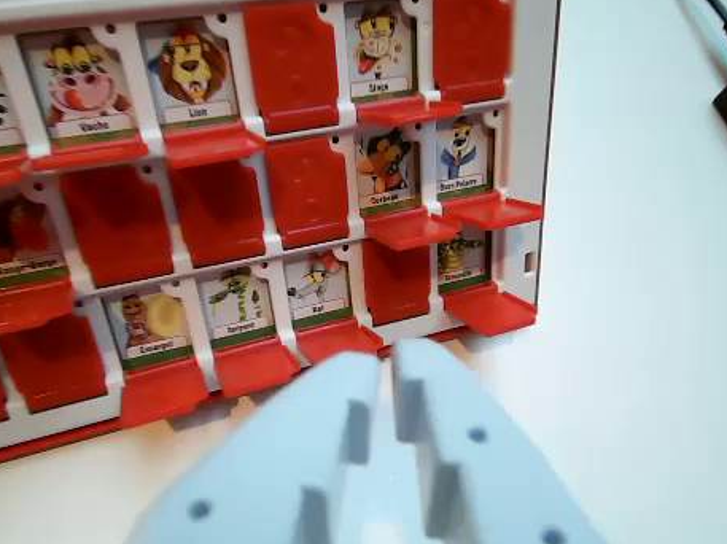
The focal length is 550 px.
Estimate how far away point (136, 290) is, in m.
0.189
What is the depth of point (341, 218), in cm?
19.6
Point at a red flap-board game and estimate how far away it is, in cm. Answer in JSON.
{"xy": [97, 223], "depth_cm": 17.2}
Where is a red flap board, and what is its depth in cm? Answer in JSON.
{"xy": [291, 56], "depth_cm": 17.0}
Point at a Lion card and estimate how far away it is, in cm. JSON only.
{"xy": [186, 58], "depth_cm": 16.7}
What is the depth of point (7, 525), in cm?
19.2
